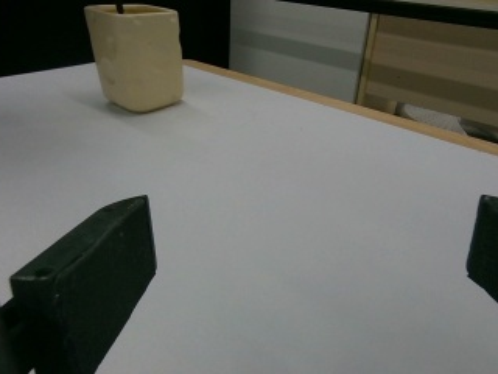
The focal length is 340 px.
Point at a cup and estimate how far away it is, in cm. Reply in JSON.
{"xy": [136, 45], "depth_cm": 36.4}
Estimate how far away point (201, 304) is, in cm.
18.6
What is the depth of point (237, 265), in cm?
21.2
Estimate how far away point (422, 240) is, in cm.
24.3
